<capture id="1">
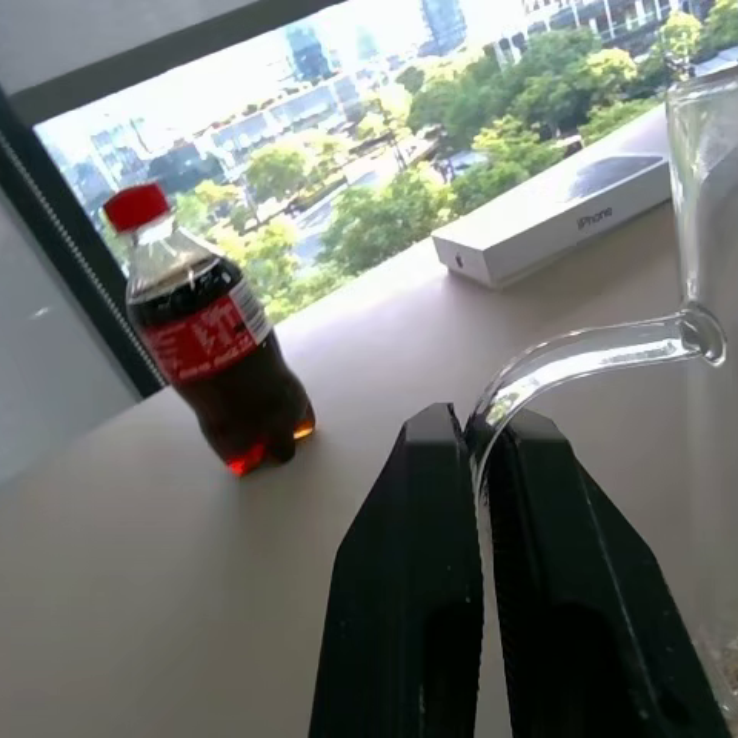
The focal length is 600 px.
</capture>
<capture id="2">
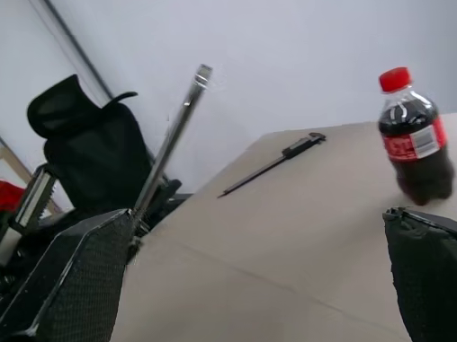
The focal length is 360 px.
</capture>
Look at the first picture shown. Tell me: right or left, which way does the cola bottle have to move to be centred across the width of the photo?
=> right
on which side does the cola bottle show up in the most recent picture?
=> right
